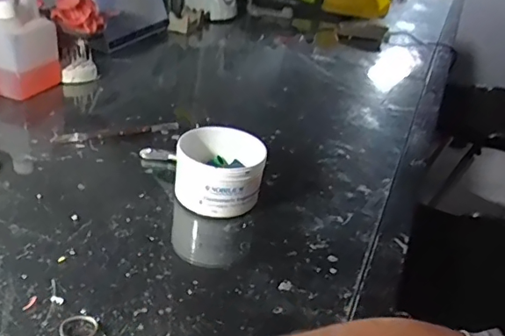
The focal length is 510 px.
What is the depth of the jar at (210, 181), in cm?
54.7
